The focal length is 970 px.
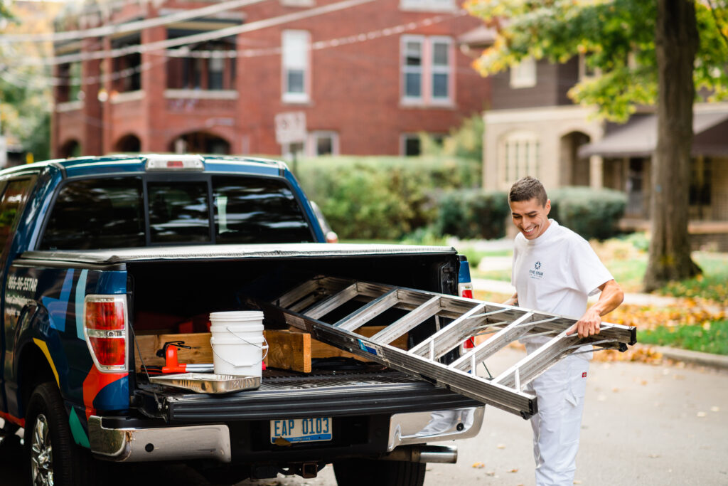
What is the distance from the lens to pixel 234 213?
7.12m

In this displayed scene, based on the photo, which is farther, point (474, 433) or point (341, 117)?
point (341, 117)

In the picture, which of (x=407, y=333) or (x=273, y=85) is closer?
(x=407, y=333)

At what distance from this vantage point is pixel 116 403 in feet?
14.7

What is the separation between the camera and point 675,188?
16672 millimetres

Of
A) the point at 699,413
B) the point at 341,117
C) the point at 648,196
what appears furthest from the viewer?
the point at 341,117

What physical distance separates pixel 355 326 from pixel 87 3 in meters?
37.7

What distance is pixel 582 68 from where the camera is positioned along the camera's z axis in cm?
3178

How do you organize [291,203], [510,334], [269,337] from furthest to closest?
[291,203], [269,337], [510,334]

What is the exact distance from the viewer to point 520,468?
267 inches

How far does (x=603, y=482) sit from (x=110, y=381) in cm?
353

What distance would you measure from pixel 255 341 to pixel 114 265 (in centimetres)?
78

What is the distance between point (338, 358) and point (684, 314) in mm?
9615

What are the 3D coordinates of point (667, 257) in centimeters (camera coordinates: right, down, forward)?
(526, 26, 1673)

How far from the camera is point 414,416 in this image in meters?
4.75

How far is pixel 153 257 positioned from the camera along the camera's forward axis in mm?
4582

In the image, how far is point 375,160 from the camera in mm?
31125

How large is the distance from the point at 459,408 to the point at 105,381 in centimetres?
171

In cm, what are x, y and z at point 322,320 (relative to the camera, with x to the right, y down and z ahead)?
(-26, 48, 602)

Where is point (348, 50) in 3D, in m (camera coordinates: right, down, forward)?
(-0.60, -7.25, 36.53)

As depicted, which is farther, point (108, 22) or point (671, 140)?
point (108, 22)

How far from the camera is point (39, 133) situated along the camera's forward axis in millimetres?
53875

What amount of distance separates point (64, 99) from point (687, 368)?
3844 centimetres
